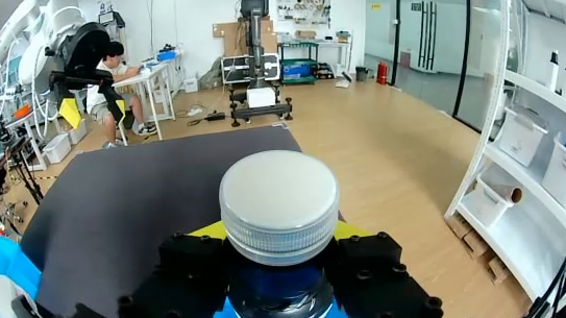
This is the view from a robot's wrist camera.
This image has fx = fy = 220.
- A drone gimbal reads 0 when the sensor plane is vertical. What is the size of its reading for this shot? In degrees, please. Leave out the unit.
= 35
